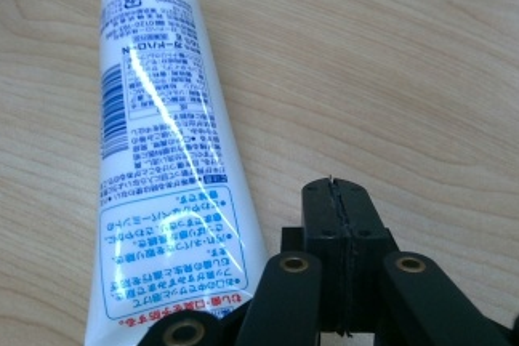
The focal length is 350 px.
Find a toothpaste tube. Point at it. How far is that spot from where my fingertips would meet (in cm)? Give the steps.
Where the fingertips would meet: pixel (329, 205), depth ≈ 11.2 cm
Toothpaste tube: pixel (154, 144), depth ≈ 10.7 cm
Ahead = object depth − fingertip depth = 10.7 − 11.2 = -0.5 cm
Right of the fingertips ≈ -5.4 cm
Down from the fingertips ≈ -1.9 cm
Distance = √(ahead² + right² + down²) = √((-0.5)² + (-5.4)² + (-1.9)²) = 5.7 cm
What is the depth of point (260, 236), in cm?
11.1
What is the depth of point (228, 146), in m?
0.117
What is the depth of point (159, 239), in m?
0.103
